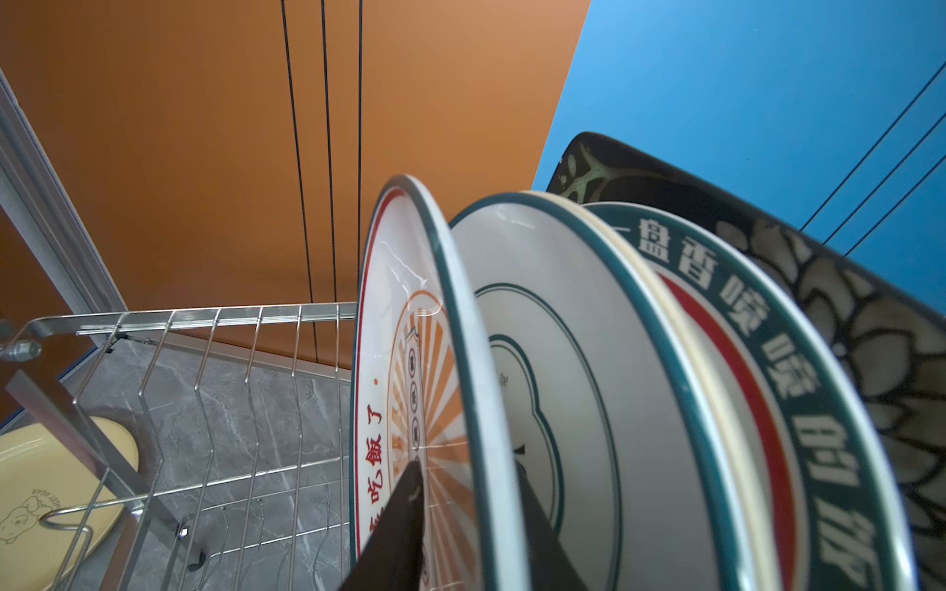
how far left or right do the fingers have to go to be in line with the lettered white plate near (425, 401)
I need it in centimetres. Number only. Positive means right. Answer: -1.4
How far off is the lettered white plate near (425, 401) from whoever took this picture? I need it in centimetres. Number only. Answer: 14.4
